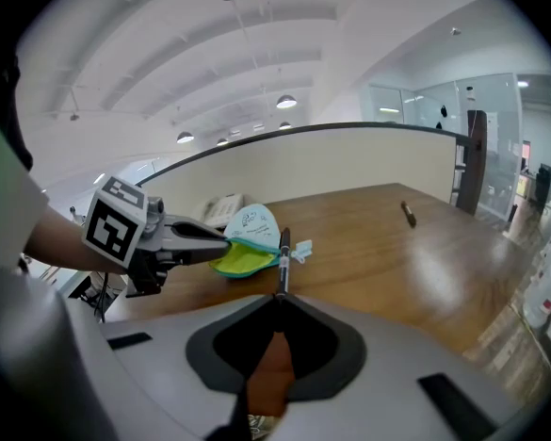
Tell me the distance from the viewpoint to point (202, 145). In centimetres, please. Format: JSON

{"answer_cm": 428.1}

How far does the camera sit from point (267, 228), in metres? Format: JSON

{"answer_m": 0.297}

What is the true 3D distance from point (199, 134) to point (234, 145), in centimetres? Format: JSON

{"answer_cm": 502.6}

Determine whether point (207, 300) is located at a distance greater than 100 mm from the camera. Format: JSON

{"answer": true}

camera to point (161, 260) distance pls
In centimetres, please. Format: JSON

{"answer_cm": 15.4}

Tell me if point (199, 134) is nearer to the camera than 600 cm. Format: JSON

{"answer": true}

